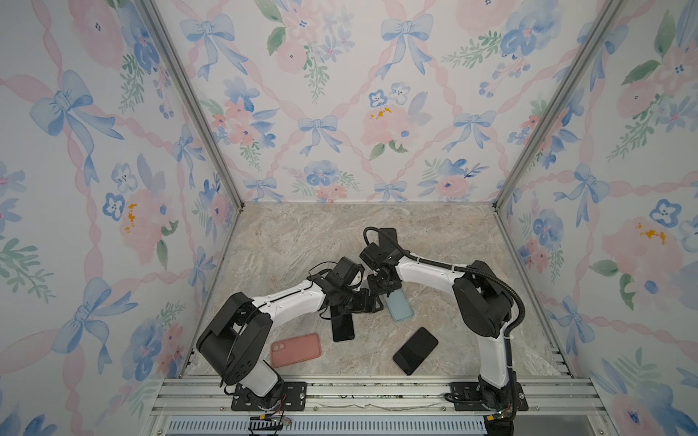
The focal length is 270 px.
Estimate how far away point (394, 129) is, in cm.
99.9
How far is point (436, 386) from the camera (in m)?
0.79
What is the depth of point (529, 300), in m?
0.97
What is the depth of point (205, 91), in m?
0.89
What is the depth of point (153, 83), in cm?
74.2
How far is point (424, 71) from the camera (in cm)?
85.1
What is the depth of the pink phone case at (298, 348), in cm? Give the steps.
Physical span ≈ 13.4 cm
Edges: (277, 354), (320, 343)
Span in the image = √((320 − 277)² + (354 − 343)²) = 44 px
Distance from the camera = focal length × physical span / span in the image = 270 × 13.4 / 44 = 82.2 cm
